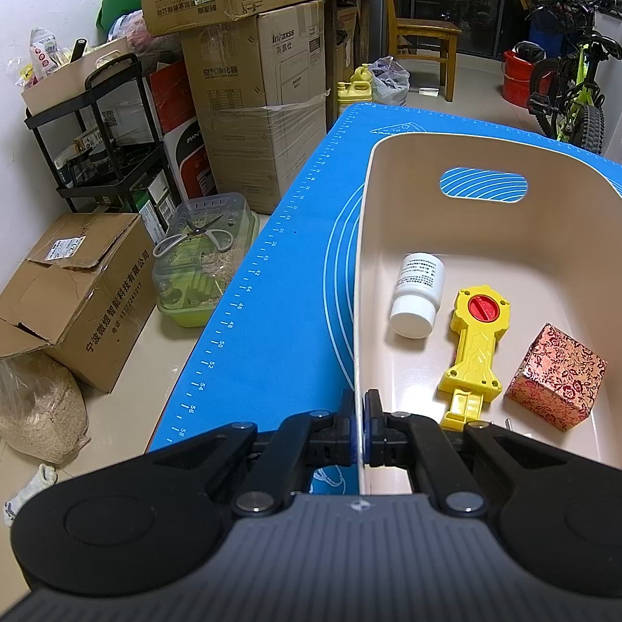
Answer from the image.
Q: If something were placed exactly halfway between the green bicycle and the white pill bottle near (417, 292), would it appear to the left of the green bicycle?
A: yes
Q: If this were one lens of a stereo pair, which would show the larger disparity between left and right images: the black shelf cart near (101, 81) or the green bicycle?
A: the black shelf cart
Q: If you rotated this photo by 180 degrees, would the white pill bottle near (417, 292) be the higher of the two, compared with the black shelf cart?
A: yes
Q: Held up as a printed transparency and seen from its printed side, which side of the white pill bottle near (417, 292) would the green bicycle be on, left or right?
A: right
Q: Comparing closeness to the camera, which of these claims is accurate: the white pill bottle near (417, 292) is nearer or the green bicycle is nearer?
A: the white pill bottle is nearer
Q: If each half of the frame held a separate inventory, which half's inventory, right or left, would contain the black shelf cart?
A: left
